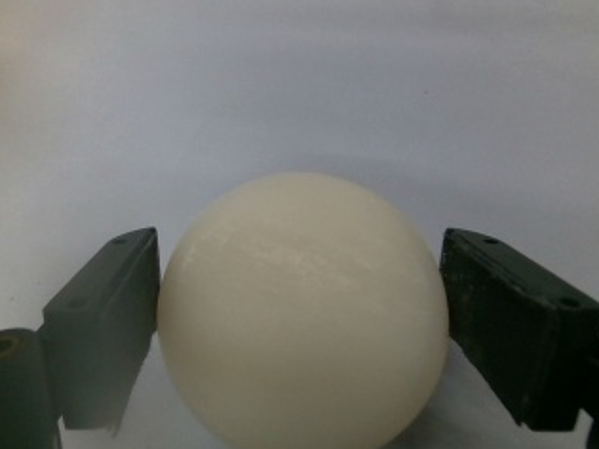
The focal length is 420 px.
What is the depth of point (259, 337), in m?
0.078
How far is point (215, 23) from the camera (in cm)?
15.8
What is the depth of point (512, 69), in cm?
13.5
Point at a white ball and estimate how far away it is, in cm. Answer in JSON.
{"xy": [303, 303], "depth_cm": 7.8}
